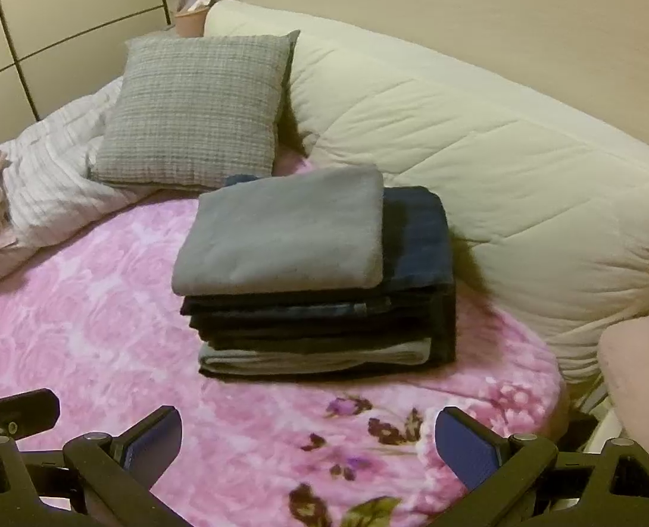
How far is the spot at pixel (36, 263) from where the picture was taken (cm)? 85.5 cm
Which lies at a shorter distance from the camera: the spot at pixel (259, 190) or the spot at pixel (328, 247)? The spot at pixel (328, 247)
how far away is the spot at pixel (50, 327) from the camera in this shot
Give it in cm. 72.0 cm
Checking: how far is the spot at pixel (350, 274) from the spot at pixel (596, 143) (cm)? 41.8 cm
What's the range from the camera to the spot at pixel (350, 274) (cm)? 46.7 cm
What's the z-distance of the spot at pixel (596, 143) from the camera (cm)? 54.0 cm
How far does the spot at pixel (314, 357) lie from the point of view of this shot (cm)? 53.4 cm
